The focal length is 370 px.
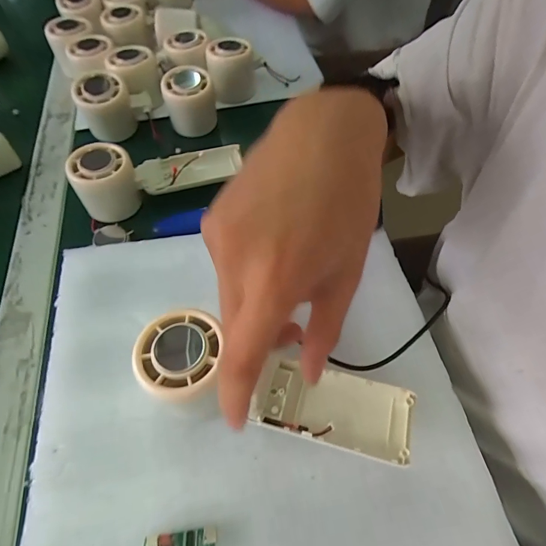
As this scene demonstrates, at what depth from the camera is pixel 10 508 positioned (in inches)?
9.38

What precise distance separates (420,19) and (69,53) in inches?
23.95

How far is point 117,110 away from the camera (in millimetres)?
398

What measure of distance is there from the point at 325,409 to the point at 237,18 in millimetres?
734

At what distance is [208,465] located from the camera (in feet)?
0.73

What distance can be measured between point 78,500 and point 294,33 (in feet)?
2.43

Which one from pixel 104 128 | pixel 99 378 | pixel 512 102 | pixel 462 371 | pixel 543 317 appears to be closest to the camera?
pixel 543 317

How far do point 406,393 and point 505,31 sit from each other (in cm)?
21.2

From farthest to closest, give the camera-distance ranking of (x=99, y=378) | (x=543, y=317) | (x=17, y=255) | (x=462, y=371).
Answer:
1. (x=17, y=255)
2. (x=462, y=371)
3. (x=99, y=378)
4. (x=543, y=317)

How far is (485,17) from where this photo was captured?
21.2cm

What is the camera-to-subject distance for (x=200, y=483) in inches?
8.54

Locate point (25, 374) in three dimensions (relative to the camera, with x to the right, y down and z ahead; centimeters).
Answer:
(-19.2, 7.9, 28.4)

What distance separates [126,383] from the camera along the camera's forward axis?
0.831 ft

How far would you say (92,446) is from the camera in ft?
0.76

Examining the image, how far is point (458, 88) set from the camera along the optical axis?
235mm

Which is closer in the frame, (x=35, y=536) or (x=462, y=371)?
(x=35, y=536)

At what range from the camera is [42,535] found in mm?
207

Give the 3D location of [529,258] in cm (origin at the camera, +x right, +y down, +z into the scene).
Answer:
(14.0, -0.8, 19.9)

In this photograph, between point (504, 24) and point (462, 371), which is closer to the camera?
point (504, 24)

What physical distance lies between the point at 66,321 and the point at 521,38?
34.3 centimetres

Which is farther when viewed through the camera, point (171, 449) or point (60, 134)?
point (60, 134)

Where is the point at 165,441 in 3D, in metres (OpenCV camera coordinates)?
(-0.068, 0.107, 0.232)

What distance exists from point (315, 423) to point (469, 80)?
0.23 metres
